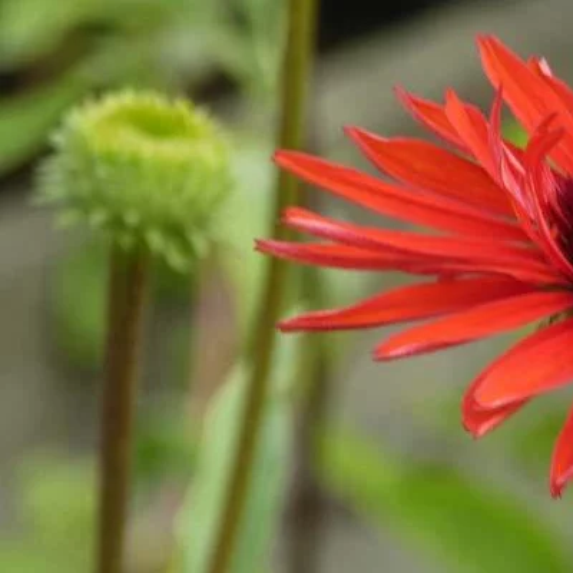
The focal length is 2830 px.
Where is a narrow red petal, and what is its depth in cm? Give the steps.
Position in the image: (410, 302)
Endpoints: (278, 325), (530, 285)
Size in the image = sqrt((530 - 278)^2 + (325 - 285)^2) = 255 px
Real size ≈ 3.0 cm
Distance = focal length * real size / size in the image = 2830 * 3.0 / 255 = 33.3 cm
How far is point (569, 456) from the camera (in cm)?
31.6
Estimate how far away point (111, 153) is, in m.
0.500
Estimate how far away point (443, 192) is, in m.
0.359
